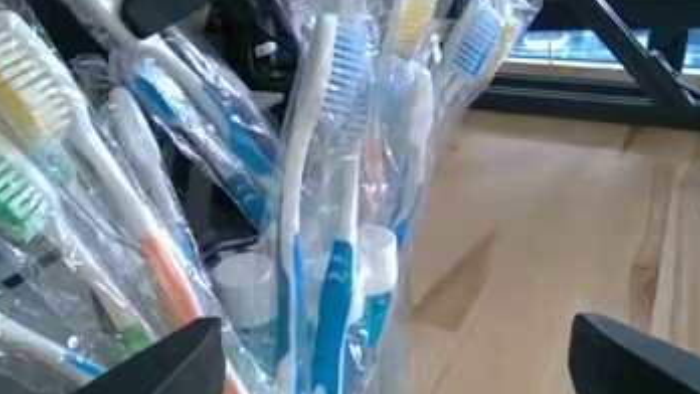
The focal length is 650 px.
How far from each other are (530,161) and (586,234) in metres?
0.12

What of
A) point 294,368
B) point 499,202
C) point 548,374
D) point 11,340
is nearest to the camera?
point 11,340

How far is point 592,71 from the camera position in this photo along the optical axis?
686 mm

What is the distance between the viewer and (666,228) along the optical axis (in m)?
0.44

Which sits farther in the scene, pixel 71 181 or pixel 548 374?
pixel 548 374

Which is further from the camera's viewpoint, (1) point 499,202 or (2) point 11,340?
(1) point 499,202

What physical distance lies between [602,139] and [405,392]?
36.8 cm

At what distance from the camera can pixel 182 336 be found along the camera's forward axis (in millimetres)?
94

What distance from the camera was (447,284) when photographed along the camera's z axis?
398 mm

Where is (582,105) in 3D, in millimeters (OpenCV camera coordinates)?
(223, -87, 629)

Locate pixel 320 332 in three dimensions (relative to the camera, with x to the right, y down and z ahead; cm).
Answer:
(-0.9, 4.4, 20.9)

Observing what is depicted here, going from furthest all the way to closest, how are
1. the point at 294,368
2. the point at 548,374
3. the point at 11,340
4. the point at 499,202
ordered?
the point at 499,202
the point at 548,374
the point at 294,368
the point at 11,340

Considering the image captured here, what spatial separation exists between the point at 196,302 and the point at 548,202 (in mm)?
351

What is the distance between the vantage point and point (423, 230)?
18.10 inches

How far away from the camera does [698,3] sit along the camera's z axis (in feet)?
2.79

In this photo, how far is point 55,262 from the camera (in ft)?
0.59

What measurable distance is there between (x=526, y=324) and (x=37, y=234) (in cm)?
26.3

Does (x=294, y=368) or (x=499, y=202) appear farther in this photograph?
(x=499, y=202)

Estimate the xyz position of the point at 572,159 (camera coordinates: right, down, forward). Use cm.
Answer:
(18.8, -3.1, 55.3)

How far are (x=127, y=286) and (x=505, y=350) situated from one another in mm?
216

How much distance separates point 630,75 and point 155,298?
594mm

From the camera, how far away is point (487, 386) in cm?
31.4

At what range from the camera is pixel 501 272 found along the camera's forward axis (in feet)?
1.33
